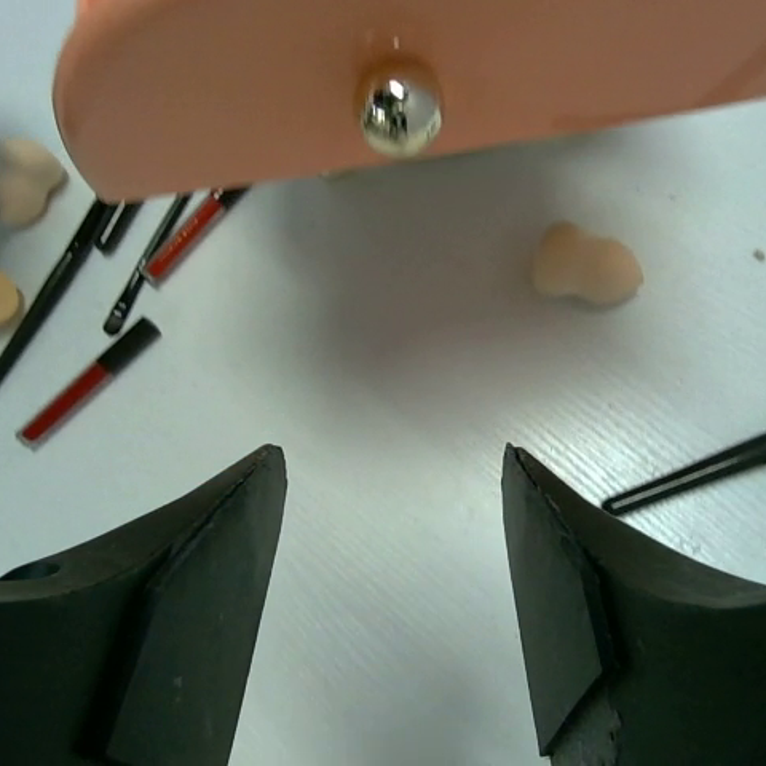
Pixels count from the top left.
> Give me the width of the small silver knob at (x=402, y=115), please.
2.0 centimetres.
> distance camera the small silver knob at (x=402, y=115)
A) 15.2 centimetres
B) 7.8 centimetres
A) 15.2 centimetres
